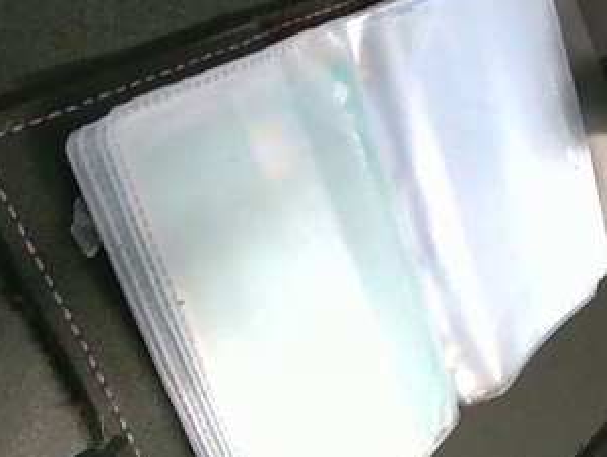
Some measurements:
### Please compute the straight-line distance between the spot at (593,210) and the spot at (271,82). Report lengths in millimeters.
Roughly 112 mm

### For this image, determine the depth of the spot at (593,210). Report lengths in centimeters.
Roughly 21.5 cm

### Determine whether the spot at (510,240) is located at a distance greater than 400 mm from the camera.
Nope

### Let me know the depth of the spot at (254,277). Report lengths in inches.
Roughly 5.7 in

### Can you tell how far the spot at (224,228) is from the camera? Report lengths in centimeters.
Roughly 14.1 cm

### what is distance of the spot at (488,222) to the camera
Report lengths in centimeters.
Roughly 18.6 cm

